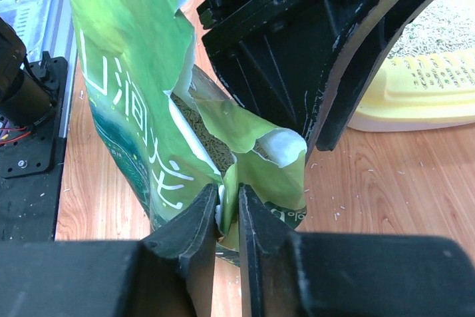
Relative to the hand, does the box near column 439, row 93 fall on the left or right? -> Right.
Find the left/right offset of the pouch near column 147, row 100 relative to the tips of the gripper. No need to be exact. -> Left: 4cm.
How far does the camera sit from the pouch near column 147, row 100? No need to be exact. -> 15cm.
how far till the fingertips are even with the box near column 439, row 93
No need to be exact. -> 12cm.
